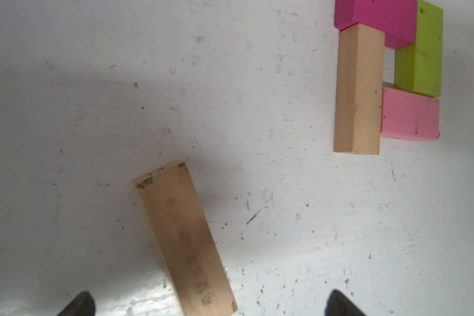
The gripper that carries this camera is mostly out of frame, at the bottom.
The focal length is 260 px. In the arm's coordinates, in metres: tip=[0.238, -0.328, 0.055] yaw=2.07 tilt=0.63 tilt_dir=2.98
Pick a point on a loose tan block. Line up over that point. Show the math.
Loose tan block: pixel (185, 249)
Going straight down, the gripper lands at: (183, 273)
Offset right in the image ≈ 0.002 m
Offset up in the image ≈ 0.009 m
Image right, in the arm's axes = (cos(yaw), sin(yaw)) = (cos(2.07), sin(2.07)) = (-0.479, 0.878)
Image up, in the arm's axes = (-sin(yaw), cos(yaw)) = (-0.878, -0.479)
Move = offset right × image right + offset up × image up = 0.002 × (-0.479, 0.878) + 0.009 × (-0.878, -0.479) = (-0.009, -0.003) m
Goal = tip + move = (0.238, -0.328) + (-0.009, -0.003) = (0.229, -0.331) m
Length of the move = √((-0.009)² + (-0.003)²) = 0.009 m
Already lined up (within 0.02 m)? 0.009 < 0.02, so yes
